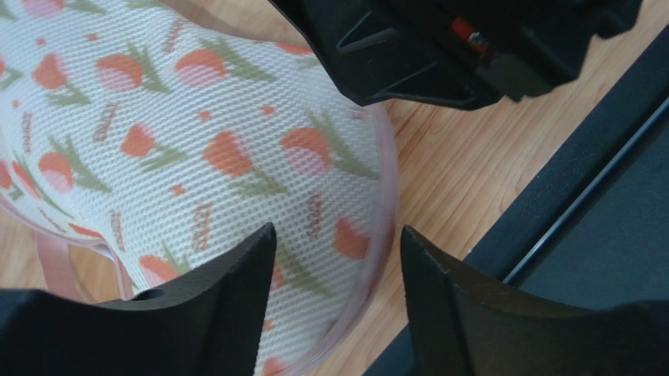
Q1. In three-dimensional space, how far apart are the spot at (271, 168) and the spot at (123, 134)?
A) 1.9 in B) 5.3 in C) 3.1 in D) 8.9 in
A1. C

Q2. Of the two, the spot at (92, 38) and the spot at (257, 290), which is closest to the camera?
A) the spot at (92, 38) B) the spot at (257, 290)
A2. B

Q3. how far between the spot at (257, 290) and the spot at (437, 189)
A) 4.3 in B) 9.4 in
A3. A

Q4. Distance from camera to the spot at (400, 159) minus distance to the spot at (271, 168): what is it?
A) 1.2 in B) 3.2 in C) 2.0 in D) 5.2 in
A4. A

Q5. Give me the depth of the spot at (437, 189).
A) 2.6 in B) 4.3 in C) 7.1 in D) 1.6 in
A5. C

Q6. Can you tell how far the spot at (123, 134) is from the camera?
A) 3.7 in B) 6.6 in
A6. B

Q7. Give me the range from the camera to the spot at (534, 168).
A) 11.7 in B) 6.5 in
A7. B

